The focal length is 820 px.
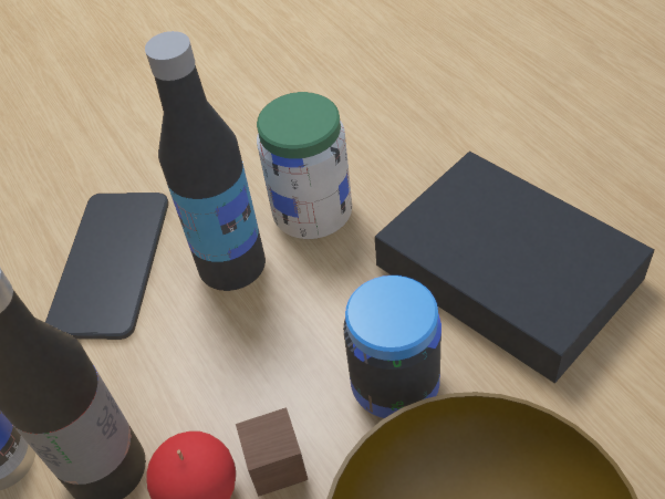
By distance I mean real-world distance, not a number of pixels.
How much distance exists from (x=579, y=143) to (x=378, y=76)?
0.22 metres

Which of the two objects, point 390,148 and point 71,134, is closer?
point 390,148

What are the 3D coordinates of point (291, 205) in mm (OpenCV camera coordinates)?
(-34, -37, 686)

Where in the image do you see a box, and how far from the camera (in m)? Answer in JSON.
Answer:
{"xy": [513, 262], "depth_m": 0.638}

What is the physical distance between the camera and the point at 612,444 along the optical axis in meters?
0.58

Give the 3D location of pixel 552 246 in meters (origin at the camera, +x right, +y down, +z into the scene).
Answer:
(0.173, -0.003, 0.645)

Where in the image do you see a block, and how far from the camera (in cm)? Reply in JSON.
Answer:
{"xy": [271, 451], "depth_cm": 55.0}

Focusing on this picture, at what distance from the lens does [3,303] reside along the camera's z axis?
42.9 cm

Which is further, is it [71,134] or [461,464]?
[71,134]

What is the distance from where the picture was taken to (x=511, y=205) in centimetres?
67.6

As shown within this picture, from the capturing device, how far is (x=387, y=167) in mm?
772

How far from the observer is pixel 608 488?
20.32 inches

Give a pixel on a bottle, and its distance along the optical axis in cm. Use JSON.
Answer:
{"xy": [48, 388], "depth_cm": 47.1}

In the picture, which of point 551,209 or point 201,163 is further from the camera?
point 551,209

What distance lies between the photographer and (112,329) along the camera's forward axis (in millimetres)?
671

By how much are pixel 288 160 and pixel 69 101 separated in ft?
1.14

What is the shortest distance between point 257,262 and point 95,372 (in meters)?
0.21

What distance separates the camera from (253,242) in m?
0.67

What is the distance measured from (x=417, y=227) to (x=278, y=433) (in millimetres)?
211

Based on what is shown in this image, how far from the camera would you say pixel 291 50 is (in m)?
0.90
